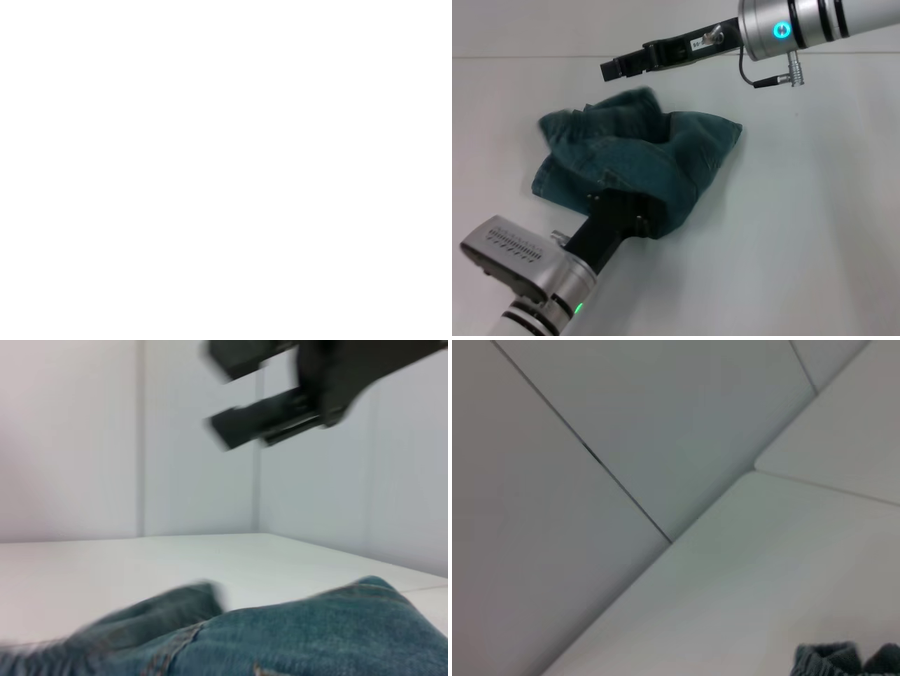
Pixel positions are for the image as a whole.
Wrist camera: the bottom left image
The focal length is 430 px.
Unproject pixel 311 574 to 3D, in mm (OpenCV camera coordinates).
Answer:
(148, 104, 695)

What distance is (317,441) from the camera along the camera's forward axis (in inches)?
42.94

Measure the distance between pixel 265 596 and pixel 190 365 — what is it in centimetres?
74.7

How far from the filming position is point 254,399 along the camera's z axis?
47.93 inches

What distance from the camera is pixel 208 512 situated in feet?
3.838

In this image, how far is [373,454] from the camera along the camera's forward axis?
0.959 m

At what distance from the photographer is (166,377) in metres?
1.075

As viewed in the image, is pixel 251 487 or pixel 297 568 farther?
pixel 251 487

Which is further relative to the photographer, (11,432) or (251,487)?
(251,487)

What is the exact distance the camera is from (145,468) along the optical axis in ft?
3.488

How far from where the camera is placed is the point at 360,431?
989 millimetres

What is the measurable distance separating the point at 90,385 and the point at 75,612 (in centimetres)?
65.3

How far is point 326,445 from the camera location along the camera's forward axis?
107.0 cm

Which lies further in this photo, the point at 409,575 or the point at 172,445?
the point at 172,445

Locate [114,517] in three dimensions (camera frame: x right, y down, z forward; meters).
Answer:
(-0.254, 0.016, 1.030)

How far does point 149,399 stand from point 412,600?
759 mm

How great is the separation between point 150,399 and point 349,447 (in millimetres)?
497

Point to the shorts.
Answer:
(294, 642)
